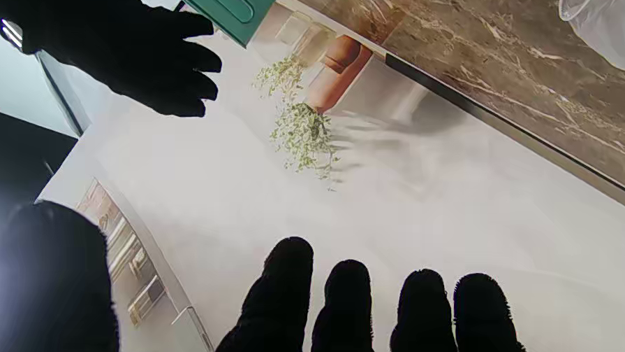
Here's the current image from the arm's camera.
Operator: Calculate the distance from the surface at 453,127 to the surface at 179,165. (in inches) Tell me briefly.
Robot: The distance separating the surface at 453,127 and the surface at 179,165 is roughly 24.6 in.
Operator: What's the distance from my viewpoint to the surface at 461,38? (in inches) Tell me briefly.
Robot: In camera coordinates, the surface at 461,38 has a depth of 15.9 in.
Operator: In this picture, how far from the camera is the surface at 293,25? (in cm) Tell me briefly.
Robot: Relative to the camera, the surface at 293,25 sits at a depth of 87.2 cm.
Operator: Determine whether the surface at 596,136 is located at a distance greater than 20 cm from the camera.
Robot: yes
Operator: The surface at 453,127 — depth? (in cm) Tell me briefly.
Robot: The estimated depth of the surface at 453,127 from the camera is 63.0 cm.
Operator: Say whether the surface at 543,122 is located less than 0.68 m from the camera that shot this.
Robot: yes
